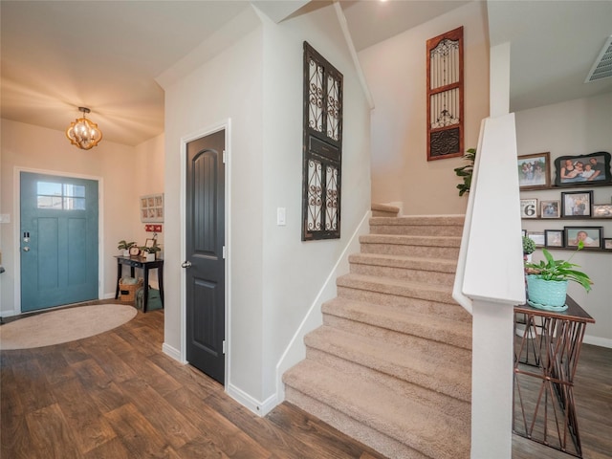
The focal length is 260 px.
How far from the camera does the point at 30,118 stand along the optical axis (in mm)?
3475

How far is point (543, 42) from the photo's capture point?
2.20m

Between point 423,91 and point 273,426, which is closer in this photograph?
point 273,426

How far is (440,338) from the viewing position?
162 cm

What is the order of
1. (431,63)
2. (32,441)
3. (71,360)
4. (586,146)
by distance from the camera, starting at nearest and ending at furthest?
(32,441) → (71,360) → (586,146) → (431,63)

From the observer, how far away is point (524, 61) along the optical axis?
2.45 m

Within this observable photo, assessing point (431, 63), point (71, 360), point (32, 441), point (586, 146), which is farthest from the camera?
point (431, 63)

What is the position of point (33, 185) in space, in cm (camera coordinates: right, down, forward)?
(-398, -65, 375)

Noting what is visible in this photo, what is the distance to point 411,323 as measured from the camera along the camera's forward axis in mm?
1745

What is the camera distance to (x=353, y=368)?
1766 mm

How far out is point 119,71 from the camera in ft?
7.92

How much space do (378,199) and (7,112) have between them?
5.17 meters

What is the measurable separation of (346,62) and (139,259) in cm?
404

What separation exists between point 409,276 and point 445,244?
0.45 metres

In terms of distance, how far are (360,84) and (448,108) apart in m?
1.47

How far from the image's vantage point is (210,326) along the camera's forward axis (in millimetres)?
2113

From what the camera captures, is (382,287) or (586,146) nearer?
(382,287)

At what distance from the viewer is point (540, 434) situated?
5.20 feet

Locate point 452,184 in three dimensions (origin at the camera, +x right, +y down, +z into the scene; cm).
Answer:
(199, -62, 348)

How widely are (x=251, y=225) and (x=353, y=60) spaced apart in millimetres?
2162

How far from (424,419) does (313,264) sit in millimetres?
1200

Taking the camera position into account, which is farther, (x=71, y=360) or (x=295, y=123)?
(x=71, y=360)

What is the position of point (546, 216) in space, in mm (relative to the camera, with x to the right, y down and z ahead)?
(2962, -159, 3160)
